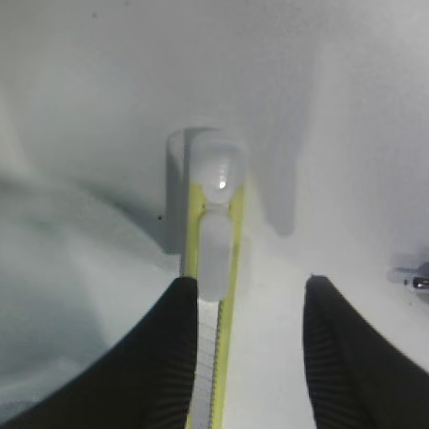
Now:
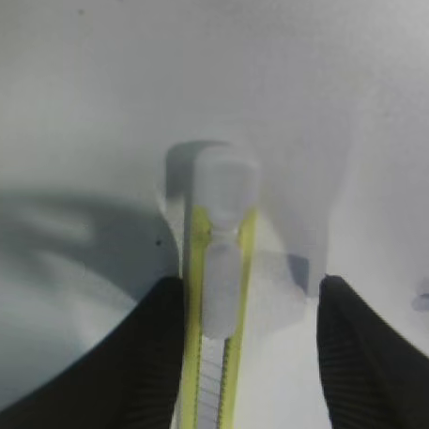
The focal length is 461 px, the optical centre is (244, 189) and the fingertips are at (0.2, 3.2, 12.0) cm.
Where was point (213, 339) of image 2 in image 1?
[209, 302]
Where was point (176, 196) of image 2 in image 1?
[175, 176]
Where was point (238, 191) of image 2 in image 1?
[229, 172]
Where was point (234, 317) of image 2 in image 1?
[226, 281]
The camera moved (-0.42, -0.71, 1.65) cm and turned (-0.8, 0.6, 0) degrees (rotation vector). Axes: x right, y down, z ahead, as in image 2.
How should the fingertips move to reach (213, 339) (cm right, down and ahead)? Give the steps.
Same point in image 1: (209, 302)
Lens distortion: small
Without the rotation = (209, 302) rotated by (0.8, -0.6, 0) degrees = (204, 295)
Disparity in y = 295 - 339 = -44 px
Pixels from centre = 295 - 189 = 106 px
Depth = (focal length * move down - pixels from centre * move ahead) / disparity = (461 * (-0.71) - 106 * 1.65) / (-44) = (-327.31 - 174.9) / (-44) = -502.21 / (-44) = 11.4 cm
Right of the camera = (x - centre x) * depth / focal length = (213 - 244) * 11.4 / 461 = -0.8 cm
Down from the camera = (y - centre y) * depth / focal length = (339 - 189) * 11.4 / 461 = 3.7 cm
From the fingertips = (right, down, depth) - fingertips = (-0.8, 3.7, 11.4) - (0.2, 3.2, 12.0) = (-1.0, 0.5, -0.6) cm
Is that point where the fingertips would close? yes
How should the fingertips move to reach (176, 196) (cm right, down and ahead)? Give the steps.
Same point in image 1: (175, 176)
Lens distortion: small
Without the rotation = (175, 176) rotated by (0.8, -0.6, 0) degrees = (170, 170)
Disparity in y = 170 - 196 = -26 px
Pixels from centre = 170 - 189 = -19 px
Depth = (focal length * move down - pixels from centre * move ahead) / disparity = (461 * (-0.71) - (-19) * 1.65) / (-26) = (-327.31 - (-31.35)) / (-26) = -295.96 / (-26) = 11.4 cm
Right of the camera = (x - centre x) * depth / focal length = (176 - 244) * 11.4 / 461 = -1.7 cm
Down from the camera = (y - centre y) * depth / focal length = (196 - 189) * 11.4 / 461 = 0.2 cm
From the fingertips = (right, down, depth) - fingertips = (-1.7, 0.2, 11.4) - (0.2, 3.2, 12.0) = (-1.9, -3.0, -0.6) cm
Is that point where the fingertips would close? no
